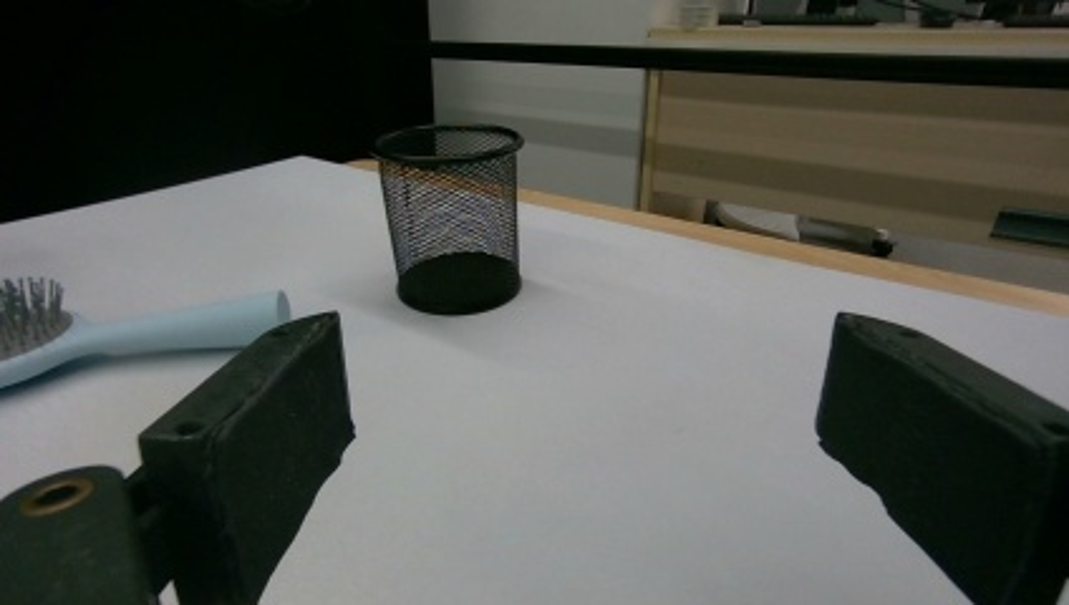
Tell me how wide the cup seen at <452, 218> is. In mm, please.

Around 76 mm across.

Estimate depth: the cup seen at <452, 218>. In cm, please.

Around 30.9 cm.

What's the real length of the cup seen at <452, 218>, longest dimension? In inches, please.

About 4.9 in, I think.

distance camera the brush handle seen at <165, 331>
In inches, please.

Its depth is about 11.4 in.

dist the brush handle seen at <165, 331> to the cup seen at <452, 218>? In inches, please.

Around 6.5 in, point to point.

